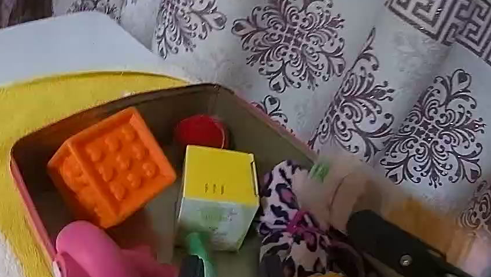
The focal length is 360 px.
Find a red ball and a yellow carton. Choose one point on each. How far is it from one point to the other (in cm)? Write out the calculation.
Red ball: at (202, 132), depth: about 27.2 cm
Yellow carton: at (219, 195), depth: about 20.1 cm
Difference across the image: about 4.7 cm
Depth difference = 27.2 - 20.1 = 7.1 cm
Straight-line distance = sqrt(difference across the image^2 + depth difference^2) = sqrt(4.7^2 + 7.1^2) = 8.5 cm
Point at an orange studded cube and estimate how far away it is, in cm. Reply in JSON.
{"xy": [112, 166], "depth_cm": 19.1}
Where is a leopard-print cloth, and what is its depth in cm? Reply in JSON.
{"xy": [288, 212], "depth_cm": 22.0}
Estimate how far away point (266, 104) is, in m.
0.441
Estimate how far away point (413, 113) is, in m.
0.308
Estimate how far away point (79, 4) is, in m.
0.557
